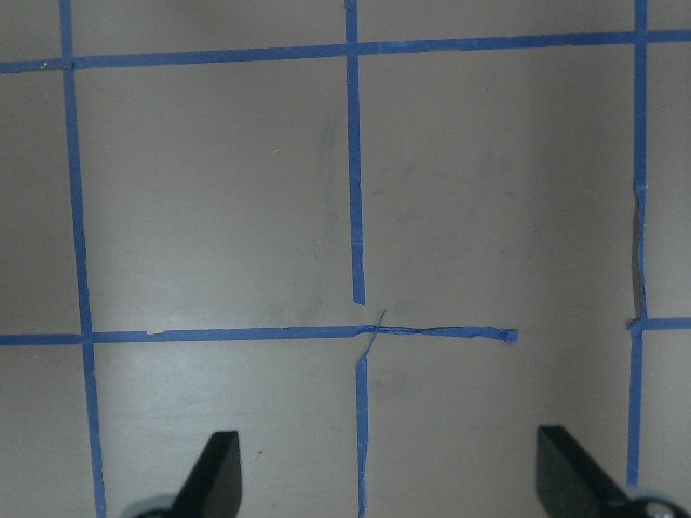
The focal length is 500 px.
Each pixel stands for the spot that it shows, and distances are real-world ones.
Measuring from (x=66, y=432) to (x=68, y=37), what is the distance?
35.0cm

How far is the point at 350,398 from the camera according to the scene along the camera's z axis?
449 millimetres

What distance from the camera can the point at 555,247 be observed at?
0.429 meters

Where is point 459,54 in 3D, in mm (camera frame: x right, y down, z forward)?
(93, -171, 414)

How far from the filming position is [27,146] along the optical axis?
17.02 inches

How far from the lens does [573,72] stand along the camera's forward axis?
0.413m

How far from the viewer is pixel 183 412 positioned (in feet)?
1.492

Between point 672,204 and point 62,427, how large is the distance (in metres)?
0.575

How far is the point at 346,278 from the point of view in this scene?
437 mm

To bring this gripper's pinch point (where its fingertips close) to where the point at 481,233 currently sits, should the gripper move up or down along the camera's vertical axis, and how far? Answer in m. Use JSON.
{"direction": "up", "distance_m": 0.081}

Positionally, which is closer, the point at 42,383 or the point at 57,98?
the point at 57,98

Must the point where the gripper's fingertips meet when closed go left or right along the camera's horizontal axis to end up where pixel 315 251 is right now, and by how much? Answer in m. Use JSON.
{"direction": "left", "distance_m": 0.039}

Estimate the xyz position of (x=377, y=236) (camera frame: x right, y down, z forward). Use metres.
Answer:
(0.026, -0.021, 0.432)

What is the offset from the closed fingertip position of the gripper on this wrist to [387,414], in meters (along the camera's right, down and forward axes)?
(0.024, 0.081, 0.290)

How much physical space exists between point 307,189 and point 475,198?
14.4 cm

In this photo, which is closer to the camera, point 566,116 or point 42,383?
point 566,116

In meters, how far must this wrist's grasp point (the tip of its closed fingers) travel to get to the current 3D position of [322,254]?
0.284

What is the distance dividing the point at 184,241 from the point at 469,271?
0.817 feet

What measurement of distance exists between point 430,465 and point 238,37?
1.344 ft

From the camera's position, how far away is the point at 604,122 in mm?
417

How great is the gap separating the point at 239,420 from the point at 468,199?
0.283 meters

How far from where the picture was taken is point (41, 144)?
0.432 meters

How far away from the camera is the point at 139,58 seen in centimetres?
42.1

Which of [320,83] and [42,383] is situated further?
[42,383]

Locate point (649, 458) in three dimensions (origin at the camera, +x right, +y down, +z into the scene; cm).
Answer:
(27.2, 17.7, 44.8)
